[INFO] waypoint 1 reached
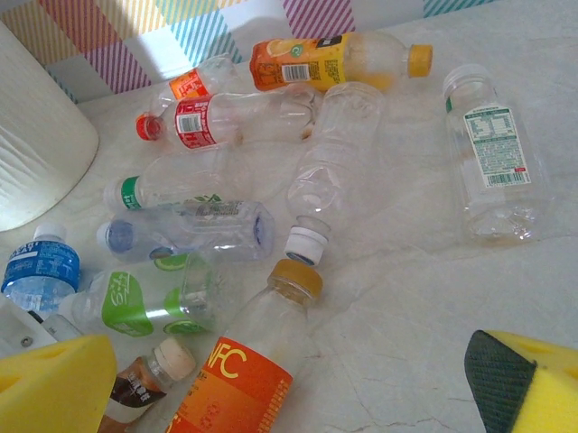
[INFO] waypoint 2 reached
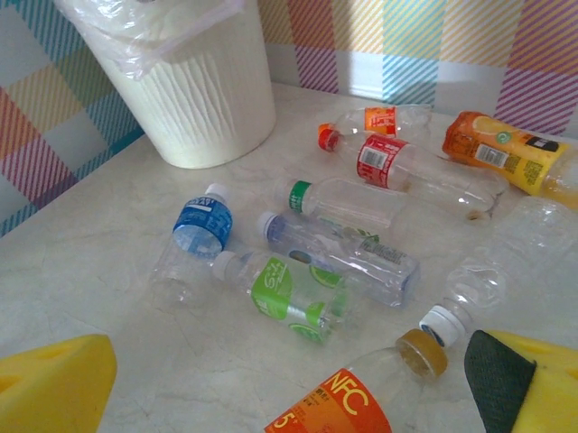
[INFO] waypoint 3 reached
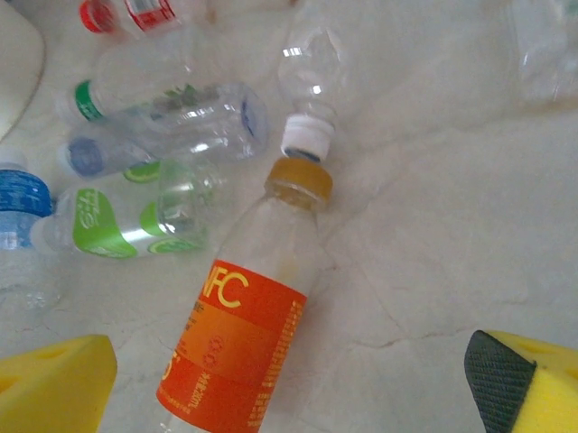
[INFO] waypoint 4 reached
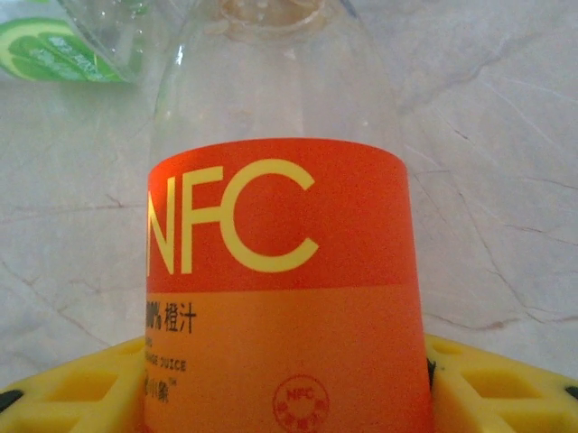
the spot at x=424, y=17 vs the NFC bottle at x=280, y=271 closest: NFC bottle at x=280, y=271
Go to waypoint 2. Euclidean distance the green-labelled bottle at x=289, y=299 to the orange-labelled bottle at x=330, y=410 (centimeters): 10
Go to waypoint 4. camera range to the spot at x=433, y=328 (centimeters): 11
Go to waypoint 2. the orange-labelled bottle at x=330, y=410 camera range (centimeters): 25
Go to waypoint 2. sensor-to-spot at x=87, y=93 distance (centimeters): 65
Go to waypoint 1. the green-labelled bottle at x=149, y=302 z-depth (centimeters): 27
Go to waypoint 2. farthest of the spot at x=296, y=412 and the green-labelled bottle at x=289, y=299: green-labelled bottle at x=289, y=299
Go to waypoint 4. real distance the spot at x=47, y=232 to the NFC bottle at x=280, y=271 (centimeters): 11
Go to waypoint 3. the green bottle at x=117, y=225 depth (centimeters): 23
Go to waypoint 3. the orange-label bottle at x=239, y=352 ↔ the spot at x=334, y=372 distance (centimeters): 7
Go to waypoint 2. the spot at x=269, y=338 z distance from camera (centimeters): 36
